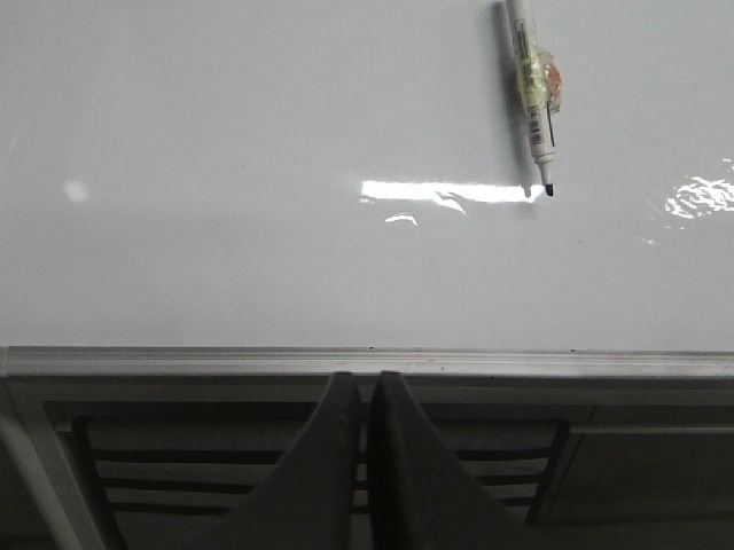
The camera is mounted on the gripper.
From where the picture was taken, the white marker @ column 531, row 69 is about 34.6 centimeters away.
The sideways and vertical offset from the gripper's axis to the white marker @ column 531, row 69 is 10.4 centimeters to the right and 5.5 centimeters up.
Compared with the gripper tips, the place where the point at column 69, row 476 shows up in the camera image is lower.
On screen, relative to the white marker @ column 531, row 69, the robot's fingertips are lower.
